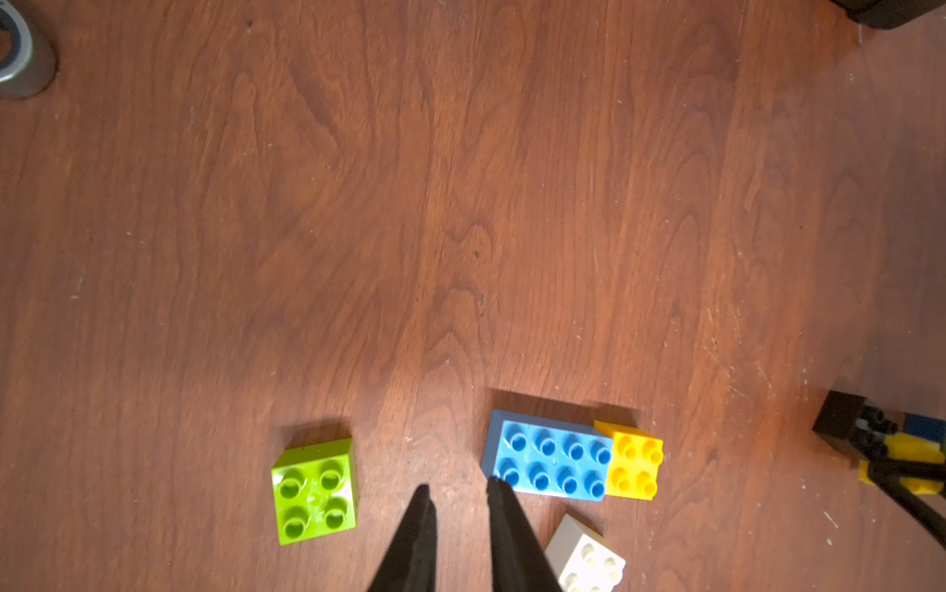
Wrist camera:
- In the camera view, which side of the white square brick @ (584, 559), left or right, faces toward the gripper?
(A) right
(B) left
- B
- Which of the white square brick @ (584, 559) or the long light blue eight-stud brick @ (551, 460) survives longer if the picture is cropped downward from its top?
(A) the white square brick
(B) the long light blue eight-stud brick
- A
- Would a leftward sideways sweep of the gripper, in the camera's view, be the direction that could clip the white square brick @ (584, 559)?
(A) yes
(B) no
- B
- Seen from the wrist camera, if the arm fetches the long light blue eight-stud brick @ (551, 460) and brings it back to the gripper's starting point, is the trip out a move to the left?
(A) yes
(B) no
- B
